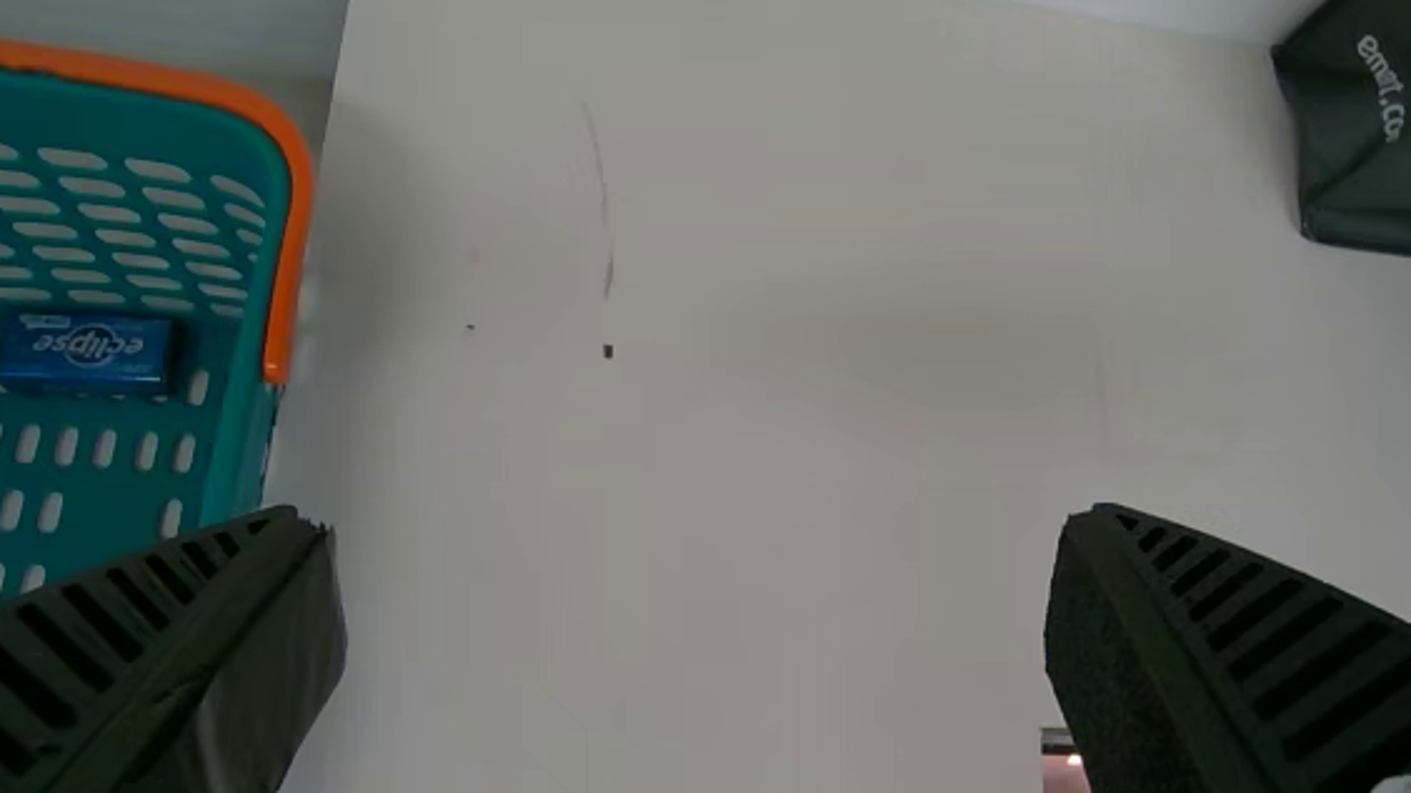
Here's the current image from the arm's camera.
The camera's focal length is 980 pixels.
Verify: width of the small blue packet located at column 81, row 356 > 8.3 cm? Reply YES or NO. NO
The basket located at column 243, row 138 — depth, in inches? around 14.5 in
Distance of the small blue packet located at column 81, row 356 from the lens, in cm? around 49.2 cm
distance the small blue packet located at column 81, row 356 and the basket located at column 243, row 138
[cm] around 20.6 cm
